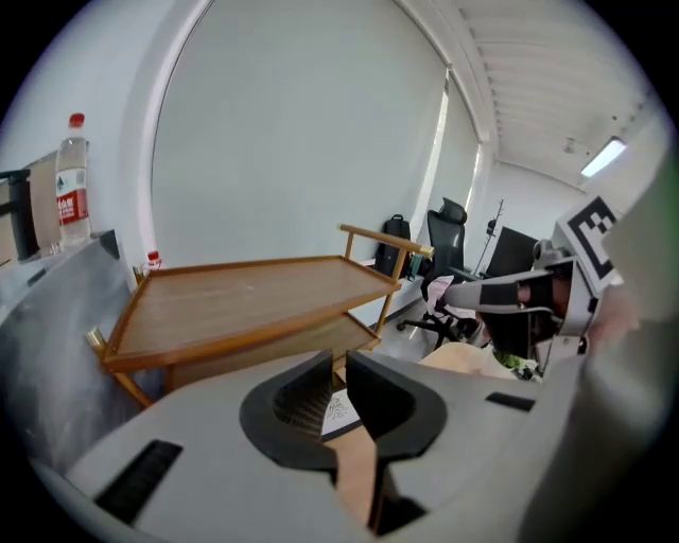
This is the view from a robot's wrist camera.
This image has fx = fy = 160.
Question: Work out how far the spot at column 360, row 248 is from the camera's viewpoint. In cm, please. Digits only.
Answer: 111.0

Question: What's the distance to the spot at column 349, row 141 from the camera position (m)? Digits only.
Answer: 0.678

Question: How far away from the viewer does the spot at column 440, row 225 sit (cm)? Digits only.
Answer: 115.2

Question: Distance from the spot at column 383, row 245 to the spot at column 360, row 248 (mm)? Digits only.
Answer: 196

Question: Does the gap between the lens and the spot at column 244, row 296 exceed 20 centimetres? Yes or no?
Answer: Yes.

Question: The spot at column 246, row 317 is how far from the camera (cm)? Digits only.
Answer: 26.2

